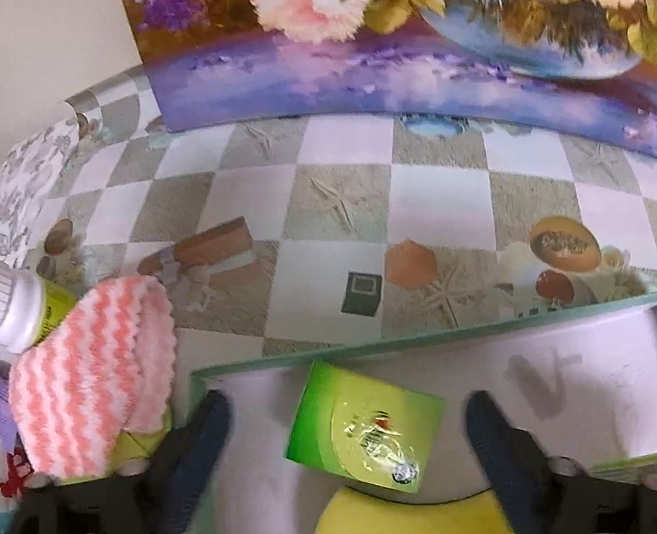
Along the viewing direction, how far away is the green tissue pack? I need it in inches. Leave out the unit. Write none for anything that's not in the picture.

5.7

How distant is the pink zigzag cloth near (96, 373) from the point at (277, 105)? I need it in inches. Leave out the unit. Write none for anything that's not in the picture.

9.1

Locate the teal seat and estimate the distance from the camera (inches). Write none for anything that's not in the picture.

none

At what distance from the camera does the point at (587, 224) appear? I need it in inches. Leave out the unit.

7.5

